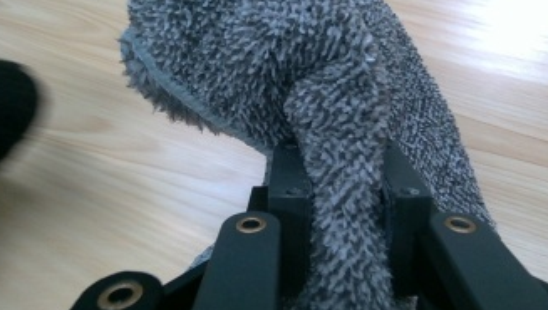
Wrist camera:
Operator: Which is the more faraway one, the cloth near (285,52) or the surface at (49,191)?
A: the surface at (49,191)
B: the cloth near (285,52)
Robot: A
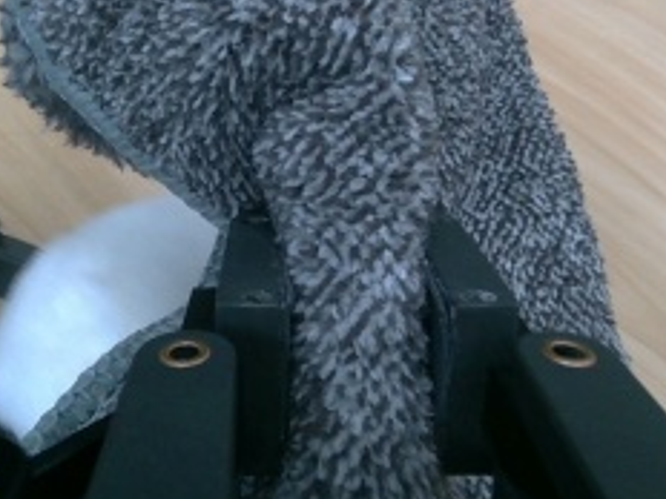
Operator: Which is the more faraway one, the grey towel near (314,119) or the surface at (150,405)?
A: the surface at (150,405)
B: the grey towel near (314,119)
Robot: B
